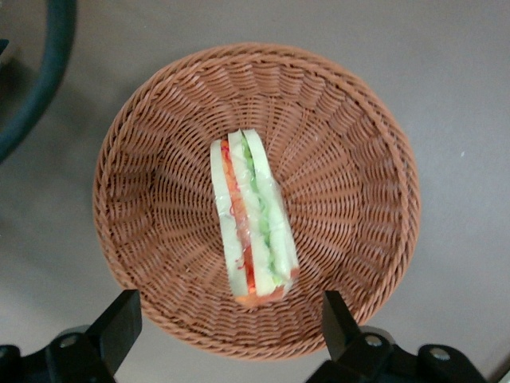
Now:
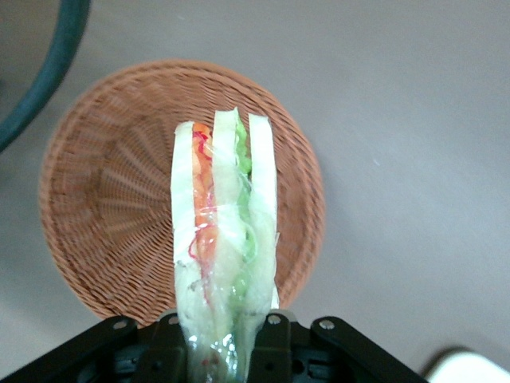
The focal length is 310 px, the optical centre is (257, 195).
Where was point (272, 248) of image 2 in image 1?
moved
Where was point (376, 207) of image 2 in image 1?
[460, 202]
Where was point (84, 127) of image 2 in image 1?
[141, 124]
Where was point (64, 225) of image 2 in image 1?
[120, 235]
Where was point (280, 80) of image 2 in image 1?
[358, 63]
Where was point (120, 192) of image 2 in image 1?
[177, 195]
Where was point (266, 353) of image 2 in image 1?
on the gripper
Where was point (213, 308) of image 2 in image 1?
moved
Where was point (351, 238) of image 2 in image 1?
[430, 236]
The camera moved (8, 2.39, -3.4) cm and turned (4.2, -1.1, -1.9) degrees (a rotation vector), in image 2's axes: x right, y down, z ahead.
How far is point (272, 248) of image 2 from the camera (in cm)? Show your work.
Match in image 1: it moved, so can't triangulate
Depth ~ 13.0 cm
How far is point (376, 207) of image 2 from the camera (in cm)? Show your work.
Match in image 1: (460, 202)
Lens distortion: small
Corrected for the turn = (460, 202) rotated by (-4.2, 1.1, 1.9) degrees = (469, 232)
Parallax in x = 469 - 376 = 93 px
Pixels from centre = 469 - 257 = 212 px
Depth = (focal length * move right - pixels from centre * move ahead) / parallax = (310 * 8 - 212 * (-3.4)) / 93 = (2480 - (-720.8)) / 93 = 3200.8 / 93 = 34.4 cm
